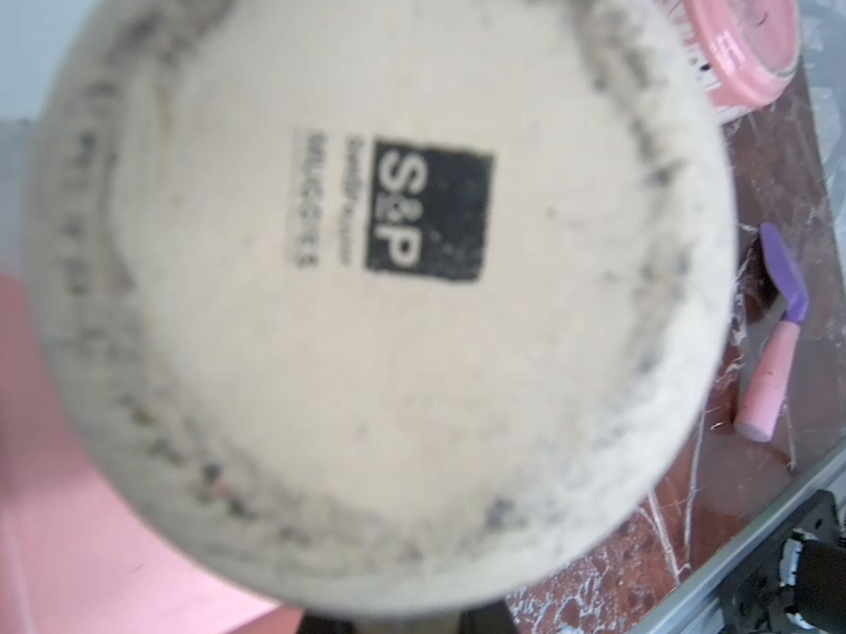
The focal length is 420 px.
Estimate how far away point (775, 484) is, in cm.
38.3
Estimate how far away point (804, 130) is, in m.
0.489
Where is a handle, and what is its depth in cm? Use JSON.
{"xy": [760, 407], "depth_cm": 34.2}
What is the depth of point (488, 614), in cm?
6.5
